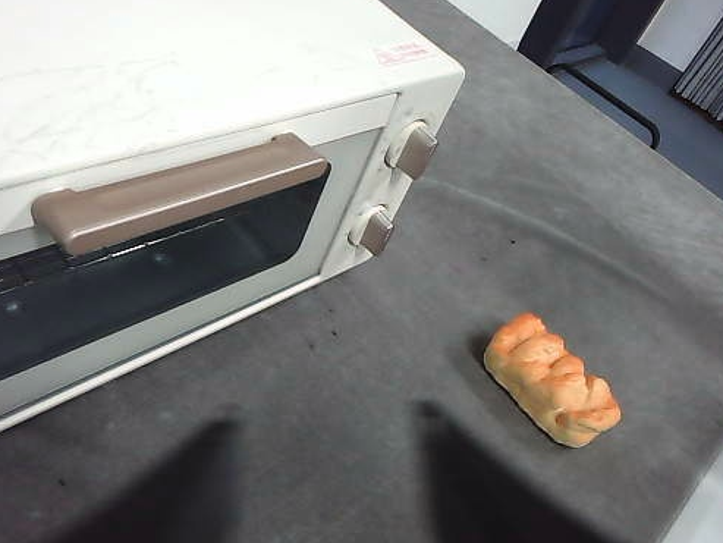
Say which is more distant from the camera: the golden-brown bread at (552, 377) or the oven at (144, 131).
golden-brown bread
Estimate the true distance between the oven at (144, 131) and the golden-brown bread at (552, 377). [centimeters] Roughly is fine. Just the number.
36
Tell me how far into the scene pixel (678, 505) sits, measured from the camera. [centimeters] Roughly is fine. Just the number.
52
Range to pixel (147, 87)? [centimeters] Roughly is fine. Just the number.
30
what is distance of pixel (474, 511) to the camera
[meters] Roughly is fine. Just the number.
0.09
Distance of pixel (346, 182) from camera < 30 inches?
Yes
